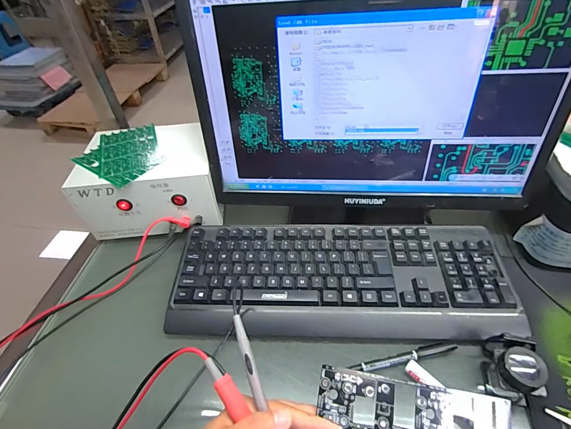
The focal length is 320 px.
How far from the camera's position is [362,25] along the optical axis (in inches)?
13.50

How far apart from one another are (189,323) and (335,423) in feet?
0.70

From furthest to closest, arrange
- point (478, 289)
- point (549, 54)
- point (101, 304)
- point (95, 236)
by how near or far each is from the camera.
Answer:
point (95, 236)
point (101, 304)
point (478, 289)
point (549, 54)

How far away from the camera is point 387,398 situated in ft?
0.93

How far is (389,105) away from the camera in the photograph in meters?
0.39

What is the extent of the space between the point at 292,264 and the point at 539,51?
361 mm

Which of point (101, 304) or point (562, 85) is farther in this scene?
point (101, 304)

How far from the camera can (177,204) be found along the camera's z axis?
0.48m

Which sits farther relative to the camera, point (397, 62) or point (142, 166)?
point (142, 166)

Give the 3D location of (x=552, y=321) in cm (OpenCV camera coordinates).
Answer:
(32.3, 12.9, 39.2)

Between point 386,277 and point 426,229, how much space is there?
0.338 feet

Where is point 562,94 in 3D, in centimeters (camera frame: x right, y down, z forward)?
(30.7, -13.3, 35.9)

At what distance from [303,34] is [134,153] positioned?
0.30 metres

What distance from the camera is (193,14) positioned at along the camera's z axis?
0.35m

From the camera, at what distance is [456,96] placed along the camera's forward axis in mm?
373

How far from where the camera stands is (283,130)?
419 mm

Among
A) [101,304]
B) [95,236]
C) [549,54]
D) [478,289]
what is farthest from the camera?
[95,236]

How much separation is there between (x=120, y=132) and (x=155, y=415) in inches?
16.78

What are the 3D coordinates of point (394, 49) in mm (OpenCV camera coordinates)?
(119, -179, 351)

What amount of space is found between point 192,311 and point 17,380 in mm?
214

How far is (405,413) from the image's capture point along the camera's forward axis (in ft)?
0.92

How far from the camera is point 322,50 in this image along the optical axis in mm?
360

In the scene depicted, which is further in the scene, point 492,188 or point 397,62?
point 492,188
